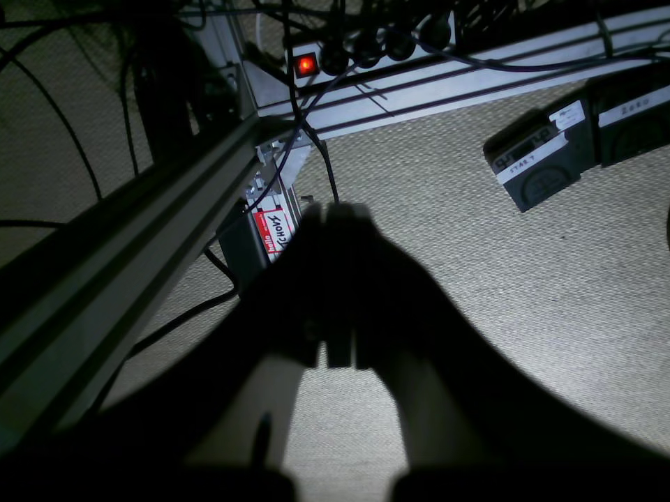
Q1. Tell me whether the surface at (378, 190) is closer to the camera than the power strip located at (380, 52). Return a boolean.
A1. false

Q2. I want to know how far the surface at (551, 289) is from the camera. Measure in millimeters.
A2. It's about 685 millimeters away.

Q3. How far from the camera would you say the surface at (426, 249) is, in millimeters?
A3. Estimated at 660 millimeters.

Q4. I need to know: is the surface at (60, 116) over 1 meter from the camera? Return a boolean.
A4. false

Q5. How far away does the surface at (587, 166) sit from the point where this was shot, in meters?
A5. Roughly 0.539 meters from the viewpoint.

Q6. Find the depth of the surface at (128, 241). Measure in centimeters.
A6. I'd estimate 24.7 centimeters.

